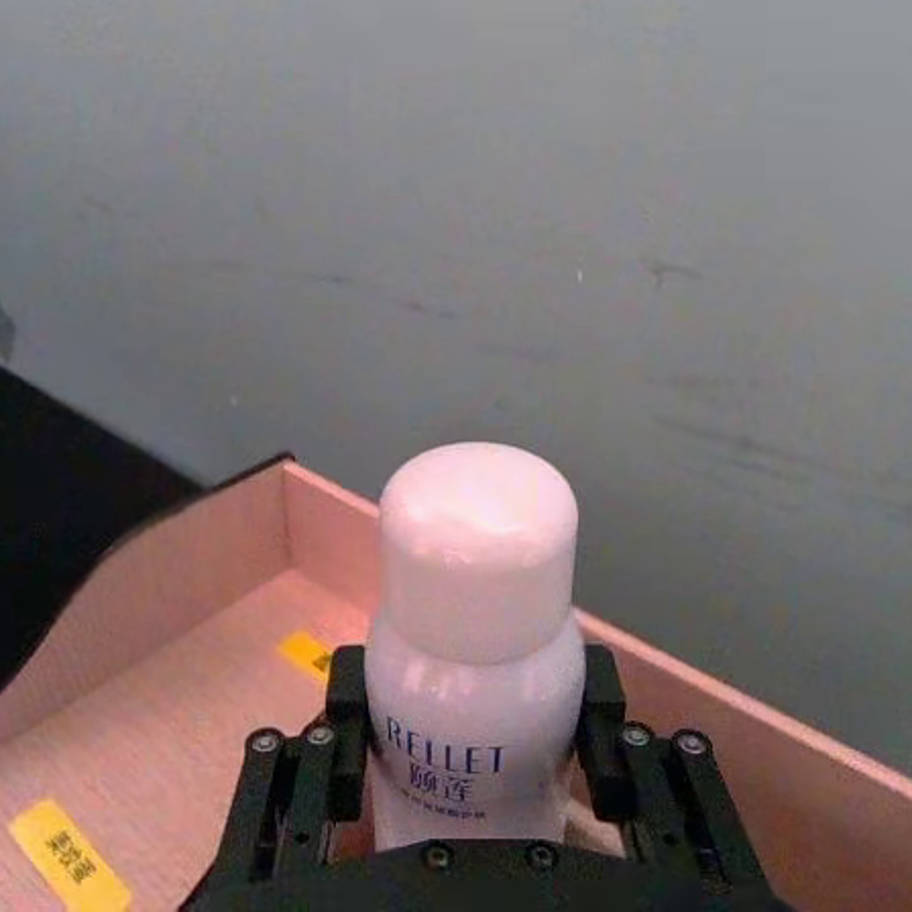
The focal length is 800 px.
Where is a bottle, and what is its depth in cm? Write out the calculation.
Position in the image: (473, 642)
Edge pixels: (366, 647), (582, 639)
Span in pixels = sqrt((582 - 366)**2 + (647 - 639)**2) = 216 px
True span ~ 3.8 cm
Depth = focal length * true span / span in pixels = 800 * 3.8 / 216 = 14.1 cm
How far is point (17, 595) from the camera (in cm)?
46.6
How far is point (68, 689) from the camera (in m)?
0.284
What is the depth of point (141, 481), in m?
0.577
